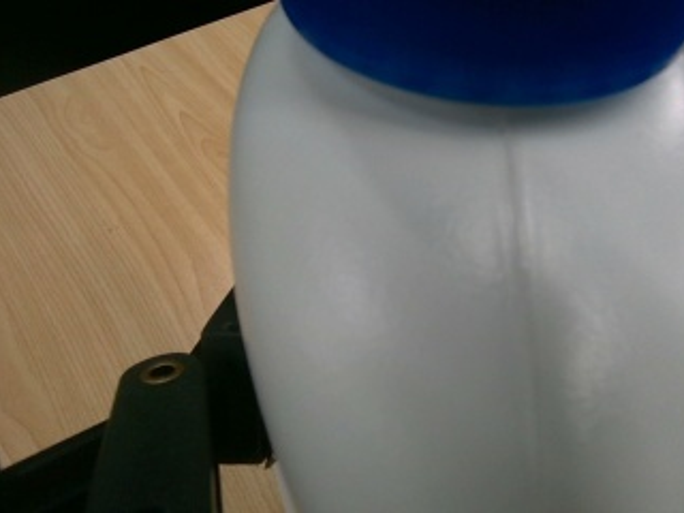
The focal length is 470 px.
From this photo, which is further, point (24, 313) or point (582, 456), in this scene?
point (24, 313)

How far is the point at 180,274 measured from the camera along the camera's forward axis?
0.929 ft

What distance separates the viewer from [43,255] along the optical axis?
0.968 ft

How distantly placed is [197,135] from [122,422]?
316 mm

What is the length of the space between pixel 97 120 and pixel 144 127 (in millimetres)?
38

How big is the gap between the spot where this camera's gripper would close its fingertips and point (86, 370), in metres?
0.212

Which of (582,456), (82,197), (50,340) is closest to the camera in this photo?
(582,456)

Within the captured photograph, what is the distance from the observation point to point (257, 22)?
0.444m

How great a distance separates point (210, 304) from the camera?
10.67 inches

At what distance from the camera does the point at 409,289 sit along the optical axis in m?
0.058

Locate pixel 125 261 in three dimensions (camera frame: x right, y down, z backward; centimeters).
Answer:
(-12.9, 0.3, -29.0)

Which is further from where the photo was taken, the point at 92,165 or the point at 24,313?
the point at 92,165

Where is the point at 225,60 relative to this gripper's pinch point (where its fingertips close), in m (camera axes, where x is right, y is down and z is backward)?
(-0.117, -0.175, -0.297)

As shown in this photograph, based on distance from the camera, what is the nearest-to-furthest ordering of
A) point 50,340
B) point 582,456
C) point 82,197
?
point 582,456, point 50,340, point 82,197

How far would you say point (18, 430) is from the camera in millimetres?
236

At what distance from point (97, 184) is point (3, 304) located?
94 millimetres

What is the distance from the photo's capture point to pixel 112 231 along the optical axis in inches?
11.94

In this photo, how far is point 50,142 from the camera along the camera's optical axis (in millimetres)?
353

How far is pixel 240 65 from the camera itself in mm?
404

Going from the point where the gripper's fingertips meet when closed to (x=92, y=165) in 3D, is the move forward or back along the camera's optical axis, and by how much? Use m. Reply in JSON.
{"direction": "forward", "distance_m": 0.227}

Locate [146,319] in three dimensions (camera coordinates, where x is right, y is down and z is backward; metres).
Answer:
(-0.108, 0.035, -0.267)

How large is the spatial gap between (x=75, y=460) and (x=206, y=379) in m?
0.023

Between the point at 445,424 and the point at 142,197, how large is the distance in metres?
0.306

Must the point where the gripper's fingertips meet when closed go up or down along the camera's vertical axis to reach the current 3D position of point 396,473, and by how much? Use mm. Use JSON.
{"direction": "down", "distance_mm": 20}

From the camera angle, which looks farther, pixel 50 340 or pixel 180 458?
pixel 50 340

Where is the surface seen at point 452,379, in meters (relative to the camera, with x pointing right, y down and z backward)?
(0.013, 0.015, -0.055)

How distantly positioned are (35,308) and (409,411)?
0.283 metres
